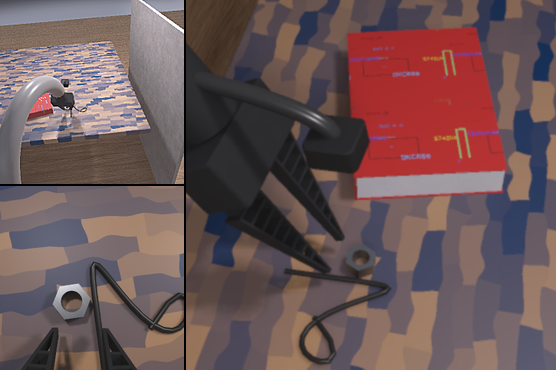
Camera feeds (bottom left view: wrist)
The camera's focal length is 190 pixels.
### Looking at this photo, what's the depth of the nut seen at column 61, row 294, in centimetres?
Its depth is about 14.7 cm.

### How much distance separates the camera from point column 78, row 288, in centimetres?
The depth is 14.8 cm.

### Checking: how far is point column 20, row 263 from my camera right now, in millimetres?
Looks like 164 mm.

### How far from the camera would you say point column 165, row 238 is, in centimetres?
About 17.3 cm.

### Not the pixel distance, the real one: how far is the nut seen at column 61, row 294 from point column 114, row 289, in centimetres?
I get 4.4 cm.

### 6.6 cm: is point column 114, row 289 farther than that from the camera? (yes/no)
yes

